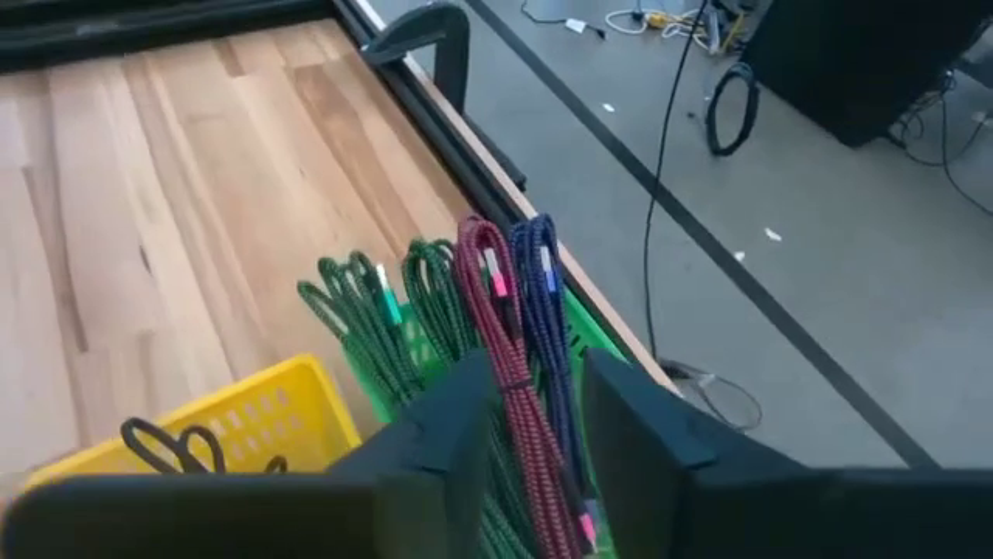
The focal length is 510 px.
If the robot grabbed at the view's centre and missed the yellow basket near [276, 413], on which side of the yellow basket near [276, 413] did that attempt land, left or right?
right

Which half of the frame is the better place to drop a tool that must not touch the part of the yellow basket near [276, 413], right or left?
right

